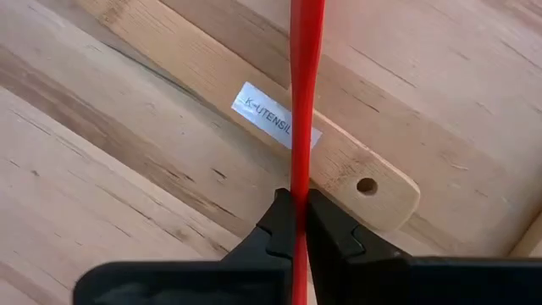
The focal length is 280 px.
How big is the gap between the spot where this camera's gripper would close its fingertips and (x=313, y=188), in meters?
0.007

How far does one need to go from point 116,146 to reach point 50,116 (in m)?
0.039

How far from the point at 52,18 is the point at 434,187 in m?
0.185

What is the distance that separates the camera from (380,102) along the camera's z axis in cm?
11.0

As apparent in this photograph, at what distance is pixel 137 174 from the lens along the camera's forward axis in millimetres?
136

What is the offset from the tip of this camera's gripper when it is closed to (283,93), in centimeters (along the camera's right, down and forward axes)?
(-0.7, -4.3, 0.2)

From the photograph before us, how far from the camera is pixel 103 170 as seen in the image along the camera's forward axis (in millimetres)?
139

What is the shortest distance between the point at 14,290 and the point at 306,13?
8.47 inches

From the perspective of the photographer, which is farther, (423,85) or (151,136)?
(151,136)

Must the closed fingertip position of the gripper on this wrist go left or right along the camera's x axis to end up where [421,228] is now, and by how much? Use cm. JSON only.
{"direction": "right", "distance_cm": 5.1}

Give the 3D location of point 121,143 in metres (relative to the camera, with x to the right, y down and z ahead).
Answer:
(-0.076, -0.005, 0.135)

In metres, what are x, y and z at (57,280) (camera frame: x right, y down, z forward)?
(-0.122, 0.071, 0.153)

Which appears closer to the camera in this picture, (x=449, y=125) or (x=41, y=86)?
(x=449, y=125)

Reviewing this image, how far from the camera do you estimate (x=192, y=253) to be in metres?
0.138

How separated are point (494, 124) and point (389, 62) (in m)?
0.047

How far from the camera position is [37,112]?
0.139 metres

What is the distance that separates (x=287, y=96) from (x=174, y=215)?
8.1 cm

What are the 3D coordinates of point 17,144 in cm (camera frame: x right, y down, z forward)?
(-13.7, -0.5, 14.5)

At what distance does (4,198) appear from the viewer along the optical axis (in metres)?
0.151

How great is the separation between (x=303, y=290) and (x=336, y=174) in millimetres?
49

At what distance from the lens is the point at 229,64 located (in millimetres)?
113

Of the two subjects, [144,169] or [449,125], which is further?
[144,169]

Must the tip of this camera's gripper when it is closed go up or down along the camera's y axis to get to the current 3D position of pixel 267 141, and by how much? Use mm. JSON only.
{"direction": "up", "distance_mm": 23}

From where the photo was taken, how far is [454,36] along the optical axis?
0.328ft

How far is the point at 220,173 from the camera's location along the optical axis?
12.9 cm
